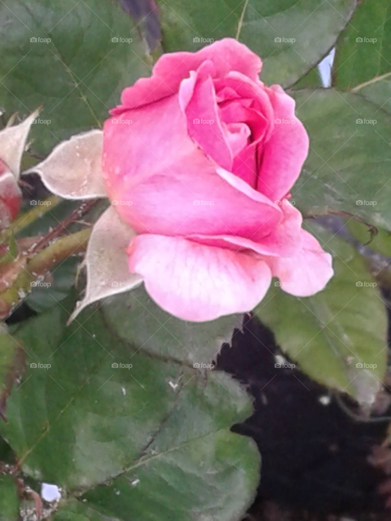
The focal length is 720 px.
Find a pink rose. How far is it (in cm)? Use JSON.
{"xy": [211, 184], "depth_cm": 14.6}
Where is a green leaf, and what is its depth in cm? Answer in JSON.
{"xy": [166, 329], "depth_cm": 19.0}
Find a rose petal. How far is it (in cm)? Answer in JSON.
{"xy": [176, 179], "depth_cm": 15.0}
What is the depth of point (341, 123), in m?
0.195
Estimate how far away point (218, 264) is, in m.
0.147
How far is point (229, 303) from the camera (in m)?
0.145
